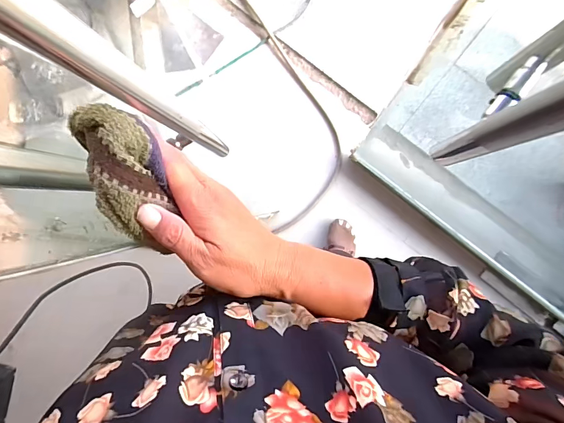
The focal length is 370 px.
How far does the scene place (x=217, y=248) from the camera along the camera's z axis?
26.1cm

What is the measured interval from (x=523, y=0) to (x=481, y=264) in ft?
2.755

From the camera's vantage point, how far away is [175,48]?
141.4 cm

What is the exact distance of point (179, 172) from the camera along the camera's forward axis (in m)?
0.267

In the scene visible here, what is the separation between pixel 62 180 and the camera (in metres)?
0.298

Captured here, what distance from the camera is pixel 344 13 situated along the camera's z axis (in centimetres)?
132.4

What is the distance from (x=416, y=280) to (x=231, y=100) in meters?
1.236

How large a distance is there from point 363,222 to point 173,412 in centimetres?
125.4

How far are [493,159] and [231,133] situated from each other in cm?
95.2

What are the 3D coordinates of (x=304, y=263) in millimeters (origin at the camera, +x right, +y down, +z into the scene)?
(18, 41, 292)

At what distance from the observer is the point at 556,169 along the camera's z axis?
50.04 inches

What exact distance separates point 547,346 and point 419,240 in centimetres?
109.5

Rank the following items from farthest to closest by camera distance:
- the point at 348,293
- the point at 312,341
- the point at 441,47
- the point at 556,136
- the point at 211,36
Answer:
1. the point at 211,36
2. the point at 556,136
3. the point at 441,47
4. the point at 348,293
5. the point at 312,341

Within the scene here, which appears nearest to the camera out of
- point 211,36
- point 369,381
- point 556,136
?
point 369,381

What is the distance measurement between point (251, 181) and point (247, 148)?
12.8 centimetres

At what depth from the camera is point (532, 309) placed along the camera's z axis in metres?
1.271

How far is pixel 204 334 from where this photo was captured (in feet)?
0.805

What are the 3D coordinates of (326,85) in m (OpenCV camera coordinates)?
(0.165, -0.464, 1.356)

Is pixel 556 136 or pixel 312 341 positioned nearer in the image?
pixel 312 341

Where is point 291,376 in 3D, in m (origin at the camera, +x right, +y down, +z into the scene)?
(0.006, 0.100, 0.222)

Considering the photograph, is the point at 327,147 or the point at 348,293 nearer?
the point at 348,293

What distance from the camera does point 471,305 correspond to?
30.4 centimetres

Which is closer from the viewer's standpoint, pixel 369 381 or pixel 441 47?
pixel 369 381
